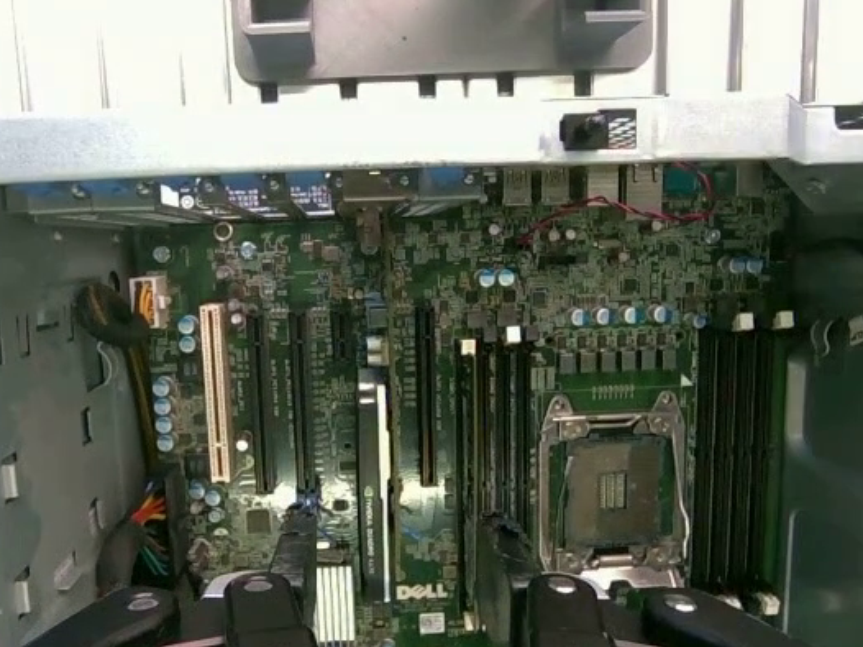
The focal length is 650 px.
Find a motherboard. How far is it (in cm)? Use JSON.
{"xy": [479, 386], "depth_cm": 31.8}
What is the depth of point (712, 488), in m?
0.334
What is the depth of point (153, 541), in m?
0.293
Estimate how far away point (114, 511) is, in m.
0.283
